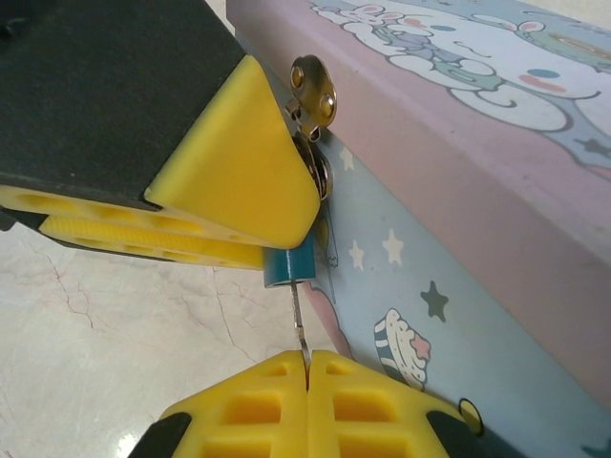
Question: Where in the image can you see the small blue-bodied metal padlock? (Use "missing" if it's out of view.)
Answer: [289, 266]

Question: So how far is the pale marble-look tabletop near [115, 324] from the spot at pixel [146, 394] (metres)? (Use "missing" if it's out of view.)
Answer: Roughly 0.047 m.

